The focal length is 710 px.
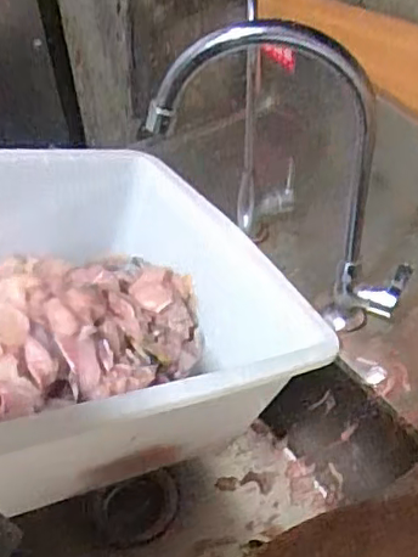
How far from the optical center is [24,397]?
61.9cm

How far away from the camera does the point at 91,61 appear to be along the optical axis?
1074mm

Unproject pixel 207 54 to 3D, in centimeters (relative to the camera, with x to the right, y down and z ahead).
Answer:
(0.0, -15.5, 51.7)

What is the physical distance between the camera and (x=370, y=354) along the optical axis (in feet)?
2.280

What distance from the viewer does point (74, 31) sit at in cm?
102.7

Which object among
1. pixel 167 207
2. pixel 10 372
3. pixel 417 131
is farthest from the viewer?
pixel 167 207

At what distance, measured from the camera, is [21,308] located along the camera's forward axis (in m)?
0.677

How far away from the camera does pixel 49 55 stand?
1113 mm

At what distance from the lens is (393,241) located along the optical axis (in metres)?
0.862

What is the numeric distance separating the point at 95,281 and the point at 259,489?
0.324 meters

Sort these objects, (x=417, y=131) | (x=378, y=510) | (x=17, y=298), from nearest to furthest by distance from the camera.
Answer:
(x=378, y=510) < (x=17, y=298) < (x=417, y=131)

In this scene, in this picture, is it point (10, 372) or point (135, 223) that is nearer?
point (10, 372)

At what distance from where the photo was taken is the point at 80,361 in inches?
26.40

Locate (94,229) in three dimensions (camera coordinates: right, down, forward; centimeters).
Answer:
(-13.5, -5.6, 85.9)

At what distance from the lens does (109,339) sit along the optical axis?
2.321 ft

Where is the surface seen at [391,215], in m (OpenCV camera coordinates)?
(0.224, -0.076, 0.865)

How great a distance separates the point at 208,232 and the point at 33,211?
0.662 ft

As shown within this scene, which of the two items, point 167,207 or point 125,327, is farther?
point 167,207

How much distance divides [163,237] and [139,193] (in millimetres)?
58

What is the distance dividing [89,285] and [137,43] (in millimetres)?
402

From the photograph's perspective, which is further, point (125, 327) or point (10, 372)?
point (125, 327)

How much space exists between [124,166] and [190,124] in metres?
0.103

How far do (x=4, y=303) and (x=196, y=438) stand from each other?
220mm
